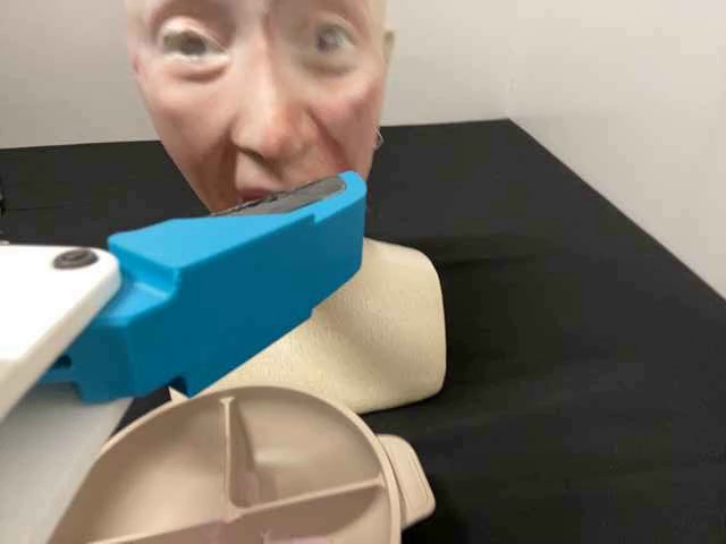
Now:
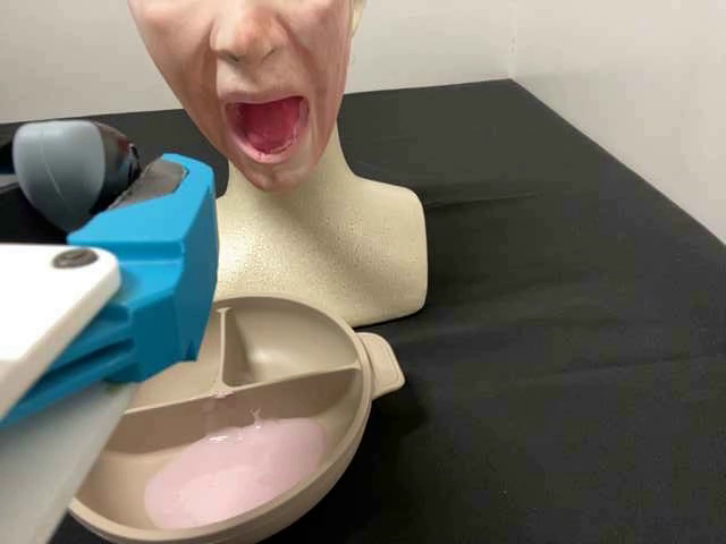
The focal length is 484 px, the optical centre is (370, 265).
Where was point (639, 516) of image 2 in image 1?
out of view
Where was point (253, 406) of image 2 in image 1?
[263, 528]
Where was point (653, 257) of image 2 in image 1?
[679, 334]
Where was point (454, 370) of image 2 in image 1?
[481, 471]
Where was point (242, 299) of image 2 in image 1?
[247, 389]
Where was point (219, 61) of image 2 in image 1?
[240, 155]
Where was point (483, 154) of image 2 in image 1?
[489, 205]
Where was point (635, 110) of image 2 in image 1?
[647, 169]
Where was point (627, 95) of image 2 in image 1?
[638, 153]
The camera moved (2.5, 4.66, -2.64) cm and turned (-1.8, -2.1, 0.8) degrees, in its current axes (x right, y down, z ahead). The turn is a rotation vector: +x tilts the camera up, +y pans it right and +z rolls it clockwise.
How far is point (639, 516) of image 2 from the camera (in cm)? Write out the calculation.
In image 1: out of view, so can't triangulate
Depth by eye ≈ 24.7 cm
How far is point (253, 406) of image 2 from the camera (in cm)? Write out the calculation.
In image 1: (263, 528)
Lens distortion: small
Without the rotation = (263, 528) rotated by (1.8, 2.1, -0.8) degrees = (287, 508)
Shift in y = 508 - 406 = 102 px
Pixels from centre = 508 - 265 = 243 px
Depth = (focal length × move down - pixels from centre × move ahead) / shift = (484 × 4.66 - 243 × (-2.64)) / 102 = (2255.44 - (-641.52)) / 102 = 2896.96 / 102 = 28.4 cm
